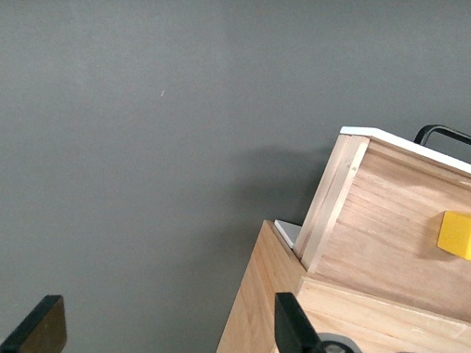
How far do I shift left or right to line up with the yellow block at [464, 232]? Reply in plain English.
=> The lateral offset of the yellow block at [464, 232] from the gripper fingertips is 33.1 cm right.
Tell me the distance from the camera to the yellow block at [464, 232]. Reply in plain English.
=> From the viewpoint of this photo, the yellow block at [464, 232] is 42.3 cm away.
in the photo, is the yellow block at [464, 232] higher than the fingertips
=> Yes.
